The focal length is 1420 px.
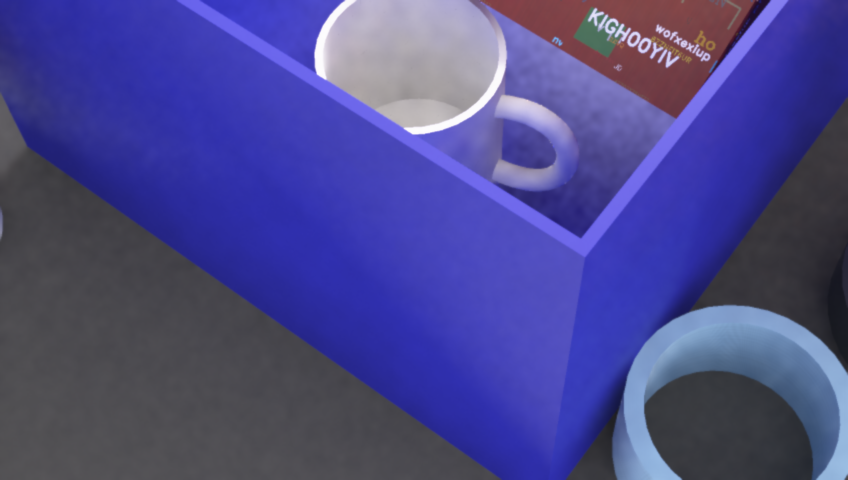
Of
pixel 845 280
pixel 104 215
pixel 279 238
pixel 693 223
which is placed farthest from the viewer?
pixel 104 215

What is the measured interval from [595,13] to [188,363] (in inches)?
9.09

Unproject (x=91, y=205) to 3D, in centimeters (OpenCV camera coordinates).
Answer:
(-15.5, -1.6, 66.0)

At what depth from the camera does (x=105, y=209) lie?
2.161 ft

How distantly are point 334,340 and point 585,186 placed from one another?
14.4cm

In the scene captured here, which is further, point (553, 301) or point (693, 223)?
point (693, 223)

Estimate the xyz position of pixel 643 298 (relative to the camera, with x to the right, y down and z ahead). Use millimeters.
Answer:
(79, 21, 508)

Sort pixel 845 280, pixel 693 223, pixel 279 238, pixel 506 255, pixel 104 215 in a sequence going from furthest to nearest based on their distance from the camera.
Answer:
1. pixel 104 215
2. pixel 845 280
3. pixel 279 238
4. pixel 693 223
5. pixel 506 255

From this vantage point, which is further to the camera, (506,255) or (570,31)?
(570,31)

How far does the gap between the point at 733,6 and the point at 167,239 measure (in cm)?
27.0

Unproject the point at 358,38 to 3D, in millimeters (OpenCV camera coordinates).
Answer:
(-29, -88, 620)

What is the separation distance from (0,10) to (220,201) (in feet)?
0.37

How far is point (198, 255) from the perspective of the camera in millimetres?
630

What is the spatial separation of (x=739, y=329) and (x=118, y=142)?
10.44 inches

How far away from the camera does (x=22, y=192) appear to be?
2.179ft

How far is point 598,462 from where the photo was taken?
1.948 ft

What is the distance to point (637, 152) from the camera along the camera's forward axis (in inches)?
26.13

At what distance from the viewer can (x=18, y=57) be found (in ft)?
1.91

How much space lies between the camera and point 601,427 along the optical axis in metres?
0.59

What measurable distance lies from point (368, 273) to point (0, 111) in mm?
267

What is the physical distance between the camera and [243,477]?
0.59 meters

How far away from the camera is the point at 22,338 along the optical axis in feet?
2.06

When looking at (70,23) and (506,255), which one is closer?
(506,255)
